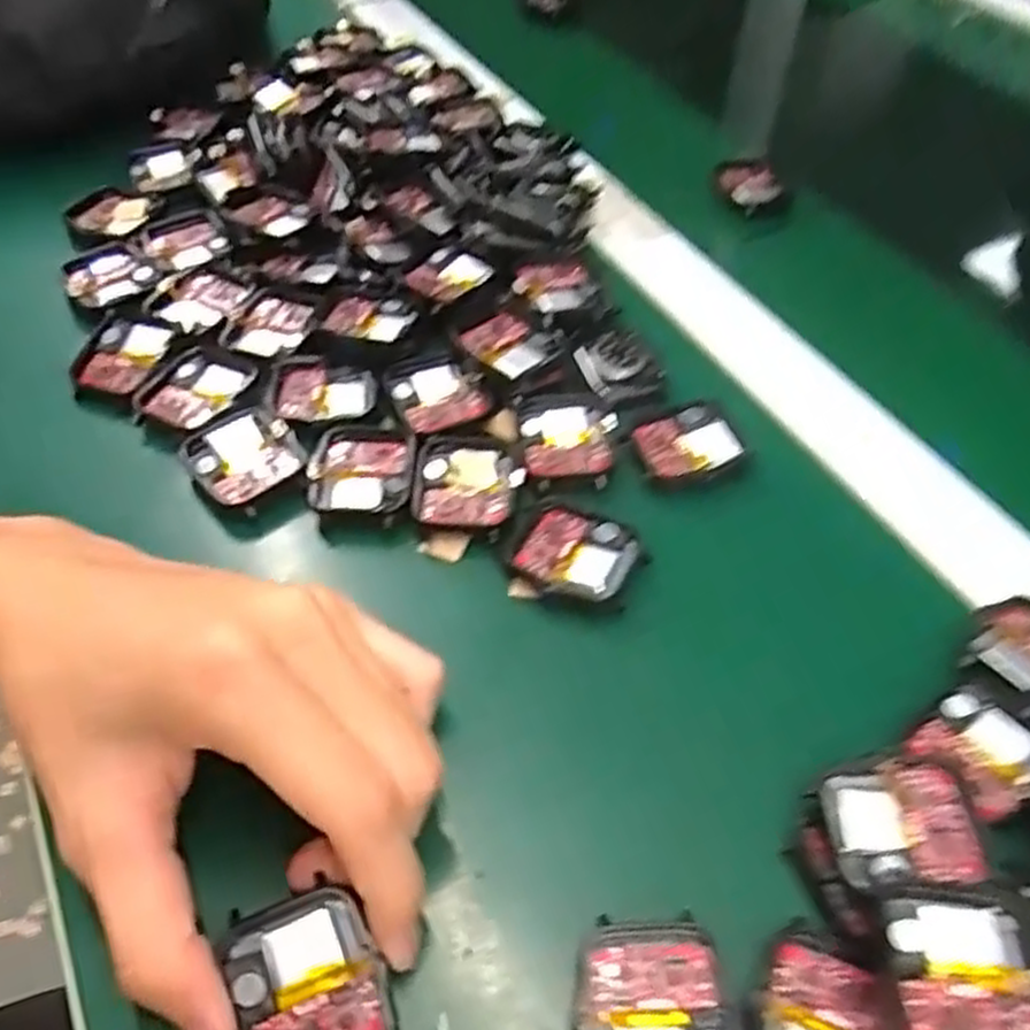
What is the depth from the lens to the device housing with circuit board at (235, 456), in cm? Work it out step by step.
Edges: (197, 486), (287, 424)
Real size across the line of sight ~ 4.2 cm
Size in the image = sqrt((287 - 197)**2 + (486 - 424)**2) = 109 px
Focal length ~ 880 px
Depth = focal length * real size / size in the image = 880 * 4.2 / 109 = 33.9 cm
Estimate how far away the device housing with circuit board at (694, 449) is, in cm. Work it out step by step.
Edges: (638, 461), (733, 429)
Real size across the line of sight ~ 3.9 cm
Size in the image = sqrt((733 - 638)**2 + (461 - 429)**2) = 100 px
Depth = focal length * real size / size in the image = 880 * 3.9 / 100 = 34.3 cm
